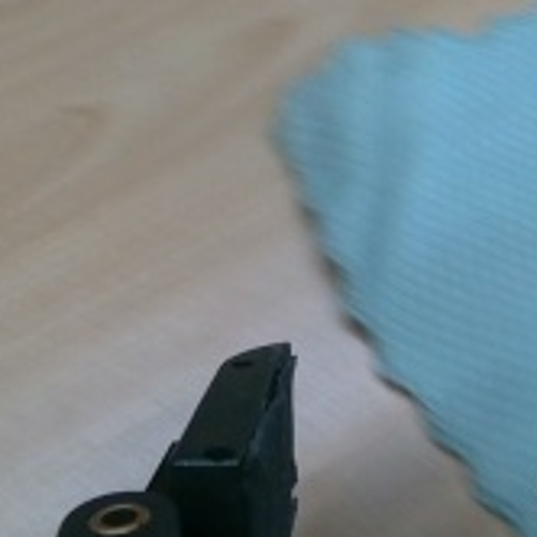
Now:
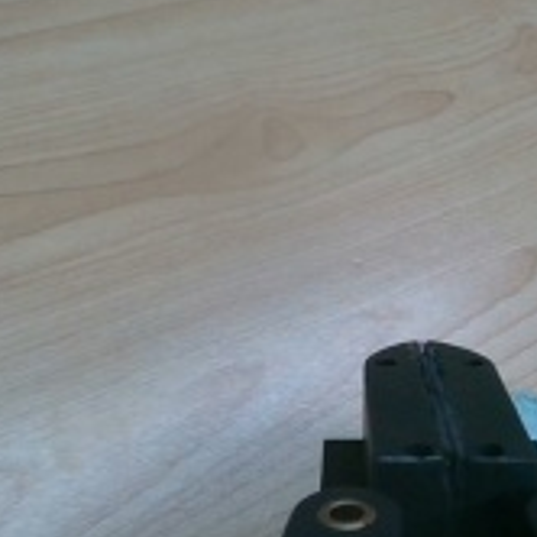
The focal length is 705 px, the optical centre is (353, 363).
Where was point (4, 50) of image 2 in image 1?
out of view
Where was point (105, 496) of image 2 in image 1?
[163, 121]
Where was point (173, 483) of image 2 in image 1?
[219, 108]
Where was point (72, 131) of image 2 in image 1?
out of view
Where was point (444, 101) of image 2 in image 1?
out of view
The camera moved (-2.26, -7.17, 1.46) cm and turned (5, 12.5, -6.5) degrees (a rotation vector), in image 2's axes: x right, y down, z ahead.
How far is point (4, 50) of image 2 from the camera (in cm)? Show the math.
Same point in image 1: out of view, so can't triangulate
Depth ≈ 17.8 cm
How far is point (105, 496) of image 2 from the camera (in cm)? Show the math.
Same point in image 1: (163, 121)
Lens distortion: small
Corrected for the turn = (163, 121) rotated by (-5, -12.5, 6.5) degrees = (21, 141)
Disparity in y = 141 - 496 = -355 px
Pixels from centre = 141 - 363 = -222 px
Depth = (focal length · move down - pixels from centre · move ahead) / disparity = (705 · (-7.17) - (-222) · 1.46) / (-355) = (-5054.85 - (-324.12)) / (-355) = -4730.73 / (-355) = 13.3 cm
